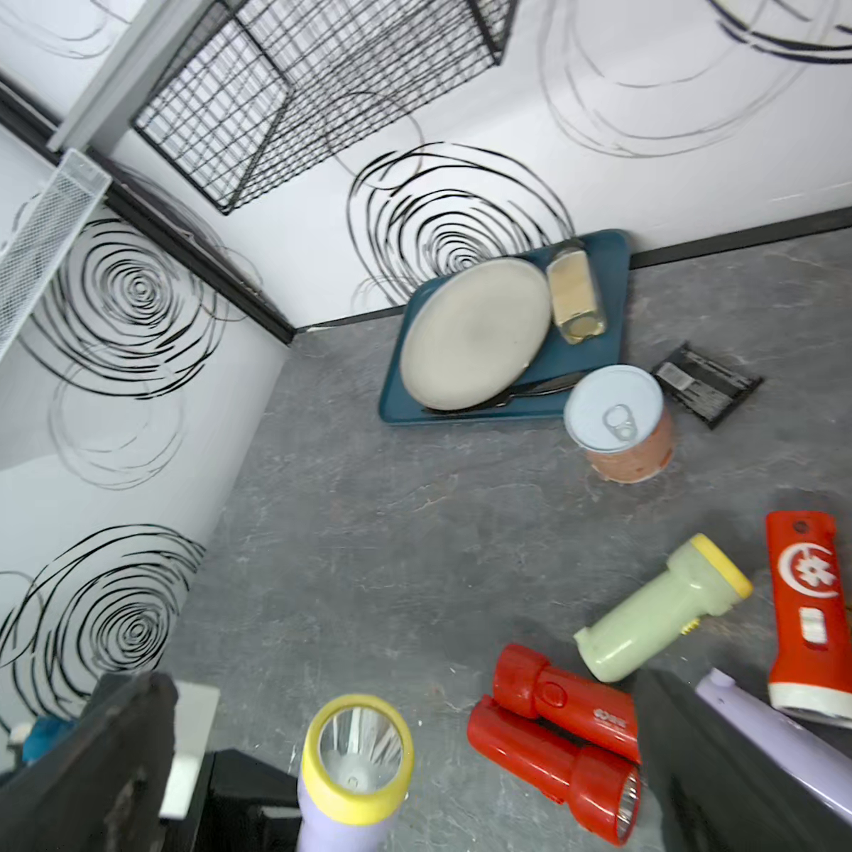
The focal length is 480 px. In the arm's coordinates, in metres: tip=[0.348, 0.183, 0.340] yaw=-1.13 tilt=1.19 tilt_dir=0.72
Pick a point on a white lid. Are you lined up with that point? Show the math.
White lid: at (613, 412)
Where the gripper would land, going straight down: (690, 772)
Gap right in the picture ~ 0.024 m, ignoring height (the point only appears left of the landing spot because of the viewpoint)
Gap up in the picture ~ 0.223 m
Picture right, in the arm's axes = (cos(yaw), sin(yaw)) = (cos(-1.13), sin(-1.13)) = (0.427, -0.904)
Picture up, in the arm's axes = (-sin(yaw), cos(yaw)) = (0.904, 0.427)
Move = gap right * picture right + gap up * picture up = 0.024 * (0.427, -0.904) + 0.223 * (0.904, 0.427) = (0.212, 0.074) m
New position = tip + move = (0.348, 0.183) + (0.212, 0.074) = (0.560, 0.257) m
Distance to move = sqrt(0.212**2 + 0.074**2) = 0.225 m
Lined up (within 0.02 m)? 0.225 >= 0.02, so no
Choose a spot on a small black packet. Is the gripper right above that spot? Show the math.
Small black packet: at (698, 380)
Where the gripper would land, going straight down: (690, 772)
Gap right in the picture ~ 0.090 m
Gap up in the picture ~ 0.256 m
Picture right, in the arm's axes = (cos(yaw), sin(yaw)) = (cos(-1.13), sin(-1.13)) = (0.427, -0.904)
Picture up, in the arm's axes = (-sin(yaw), cos(yaw)) = (0.904, 0.427)
Move = gap right * picture right + gap up * picture up = 0.090 * (0.427, -0.904) + 0.256 * (0.904, 0.427) = (0.270, 0.028) m
New position = tip + move = (0.348, 0.183) + (0.270, 0.028) = (0.618, 0.211) m
Distance to move = sqrt(0.270**2 + 0.028**2) = 0.271 m
Lined up (within 0.02 m)? 0.271 >= 0.02, so no
